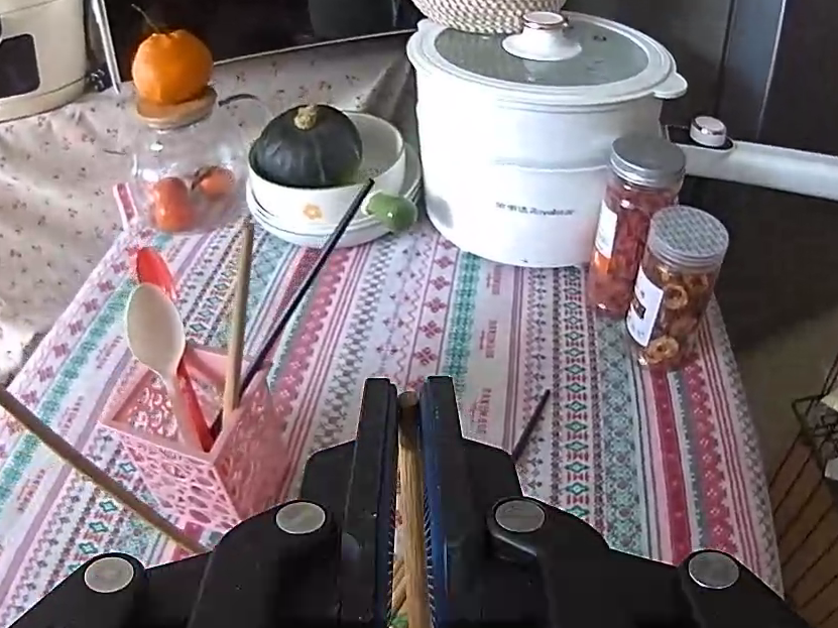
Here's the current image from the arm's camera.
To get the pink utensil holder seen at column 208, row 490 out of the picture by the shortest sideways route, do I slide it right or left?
left
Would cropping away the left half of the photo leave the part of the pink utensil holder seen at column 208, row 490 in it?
no
